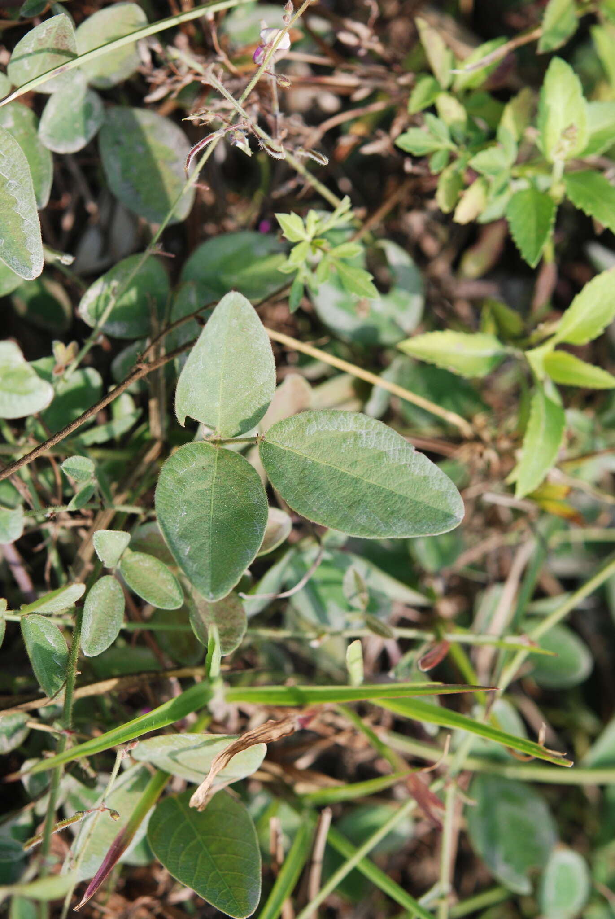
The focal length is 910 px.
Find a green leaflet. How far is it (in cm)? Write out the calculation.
Pixel: (358, 477)
Endpoints: (260, 440), (462, 515)
Size in pixels = √((462 − 260)² + (515 − 440)²) = 215 px
Actual size ≈ 5.4 cm
Distance = focal length × actual size ÷ size in pixels = 910 × 5.4 ÷ 215 = 22.9 cm
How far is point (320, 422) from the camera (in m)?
0.23
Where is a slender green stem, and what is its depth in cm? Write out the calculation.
Pixel: (65, 726)
Endpoints: (43, 875), (98, 561)
Size in pixels = √((98 − 43)² + (875 − 561)²) = 319 px
Actual size ≈ 8.1 cm
Distance = focal length × actual size ÷ size in pixels = 910 × 8.1 ÷ 319 = 23.1 cm
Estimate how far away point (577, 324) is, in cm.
28.5
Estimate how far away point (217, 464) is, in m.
0.23
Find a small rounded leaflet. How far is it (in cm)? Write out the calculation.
Pixel: (102, 616)
Endpoints: (92, 656), (111, 575)
Size in pixels = √((111 − 92)² + (656 − 575)²) = 83 px
Actual size ≈ 2.1 cm
Distance = focal length × actual size ÷ size in pixels = 910 × 2.1 ÷ 83 = 23.0 cm
